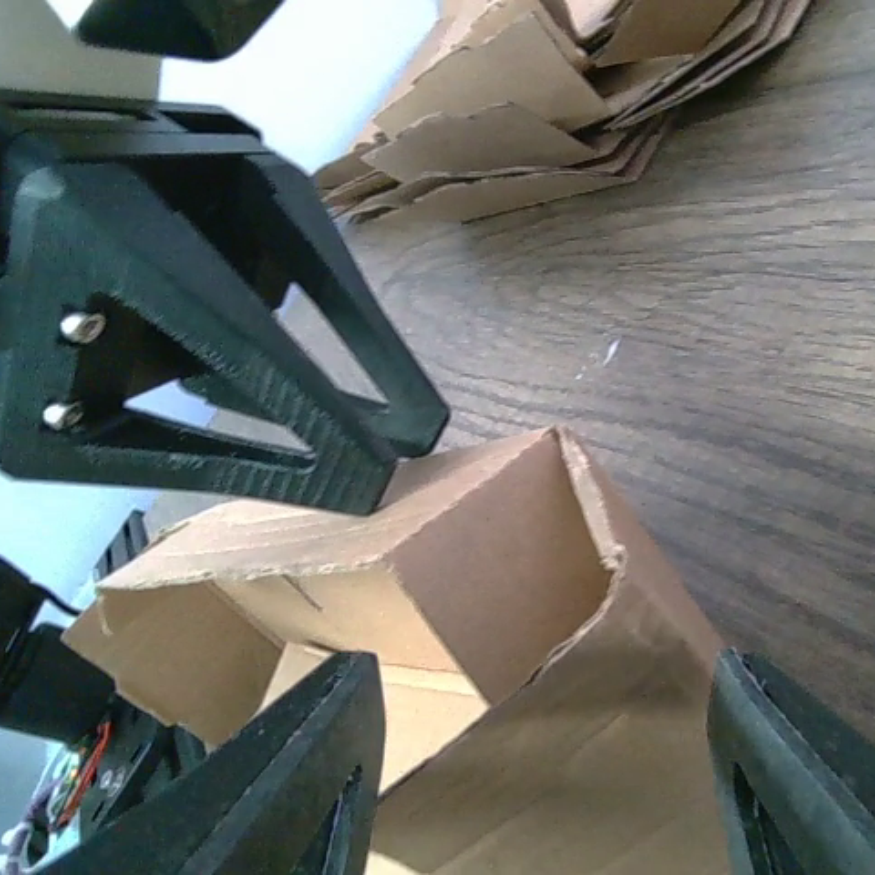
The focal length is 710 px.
Counting only the direction the gripper points, the paper box seen at column 507, row 587 is ahead of the jaw tips by 1.2 inches.
Relative to the jaws, the side-to-side position of the paper box seen at column 507, row 587 is 0.3 inches left.
